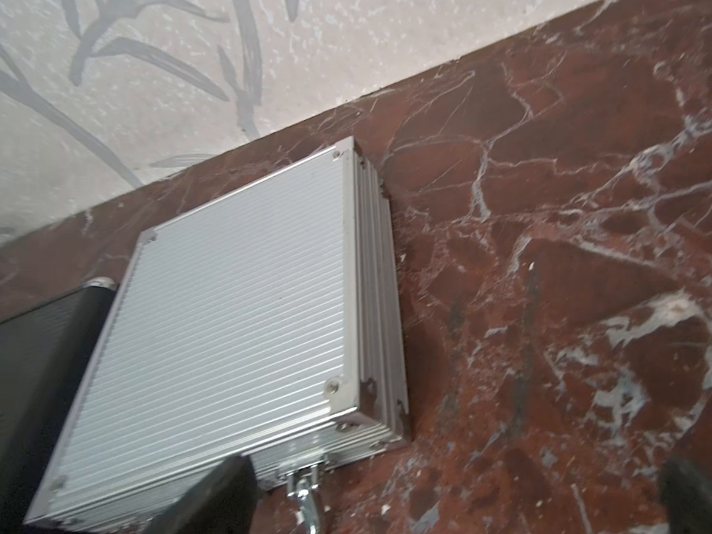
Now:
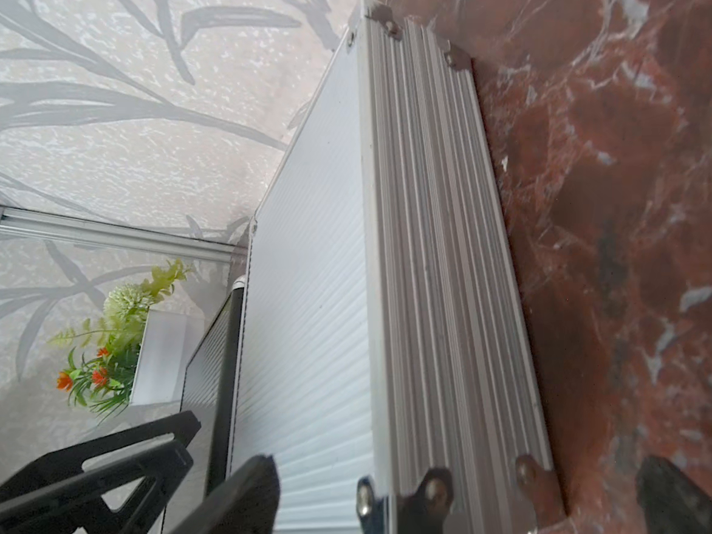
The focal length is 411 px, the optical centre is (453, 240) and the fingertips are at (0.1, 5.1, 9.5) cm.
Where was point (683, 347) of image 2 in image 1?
[483, 352]
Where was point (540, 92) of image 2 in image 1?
[431, 228]
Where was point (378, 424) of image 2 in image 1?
[349, 350]
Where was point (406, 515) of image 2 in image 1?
[361, 391]
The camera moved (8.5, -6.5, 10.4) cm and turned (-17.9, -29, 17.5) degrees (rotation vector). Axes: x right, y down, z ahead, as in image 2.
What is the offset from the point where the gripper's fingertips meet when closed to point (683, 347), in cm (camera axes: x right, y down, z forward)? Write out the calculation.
In image 1: (483, 352)
Lens distortion: small
Without the rotation = (483, 352) rotated by (17.9, 29, -17.5) degrees = (734, 176)
Shift in y = 176 − 347 = -171 px
Pixels from centre = 176 − 240 = -64 px
Depth = (focal length × move down − pixels from centre × move ahead) ÷ shift = (411 × (-6.5) − (-64) × 10.4) ÷ (-171) = (-2671.5 − (-665.6)) ÷ (-171) = -2005.9 ÷ (-171) = 11.7 cm
Right of the camera ≈ 6.6 cm
Down from the camera ≈ 2.9 cm
From the fingertips = (right, down, depth) − fingertips = (6.6, 2.9, 11.7) − (0.1, 5.1, 9.5) = (6.5, -2.2, 2.2) cm
Would closing now pinch that exact spot? no
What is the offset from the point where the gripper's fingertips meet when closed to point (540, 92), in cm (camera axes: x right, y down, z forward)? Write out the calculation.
In image 1: (431, 228)
Lens distortion: small
Without the rotation = (431, 228) rotated by (17.9, 29, -17.5) degrees = (631, 57)
Shift in x = 631 − 540 = 91 px
Pixels from centre = 631 − 453 = 178 px
Depth = (focal length × move right − pixels from centre × move ahead) ÷ shift = (411 × 8.5 − 178 × 10.4) ÷ 91 = (3493.5 − 1851.2) ÷ 91 = 1642.3 ÷ 91 = 18.0 cm
Right of the camera ≈ 3.8 cm
Down from the camera ≈ -6.1 cm
From the fingertips = (right, down, depth) − fingertips = (3.8, -6.1, 18.0) − (0.1, 5.1, 9.5) = (3.7, -11.2, 8.5) cm
Would closing now pinch that exact spot? no
